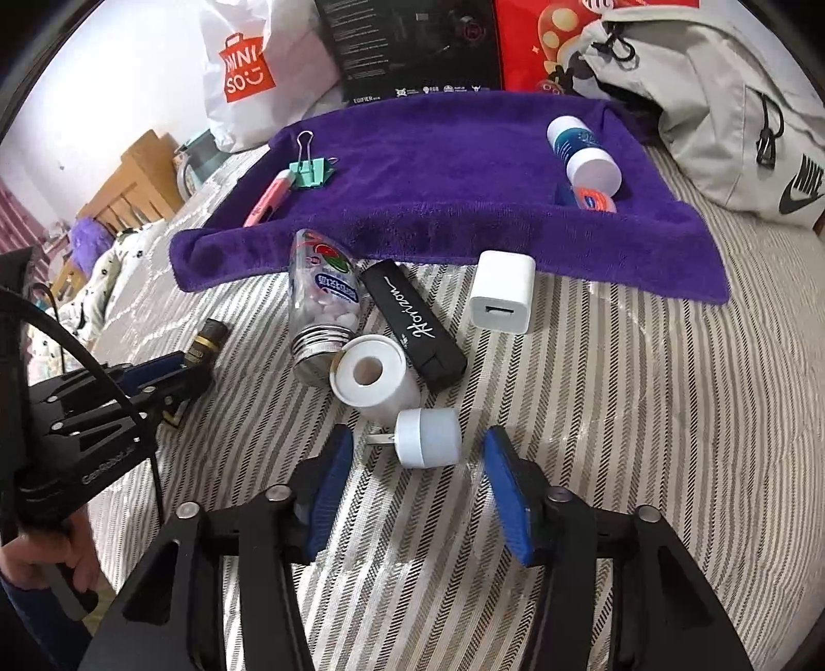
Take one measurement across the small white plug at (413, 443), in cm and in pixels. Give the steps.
Actual size ≈ 2.1 cm
Edge pixels: (413, 409), (413, 468)
Size in the image = 468 − 409 = 59 px
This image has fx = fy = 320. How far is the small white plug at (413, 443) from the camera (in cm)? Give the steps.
Distance = focal length × actual size ÷ size in the image = 320 × 2.1 ÷ 59 = 11.4 cm
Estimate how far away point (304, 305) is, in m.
0.133
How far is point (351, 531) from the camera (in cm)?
11.4
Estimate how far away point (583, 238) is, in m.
0.131
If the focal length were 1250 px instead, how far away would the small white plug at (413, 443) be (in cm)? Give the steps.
Distance = focal length × actual size ÷ size in the image = 1250 × 2.1 ÷ 59 = 44.5 cm
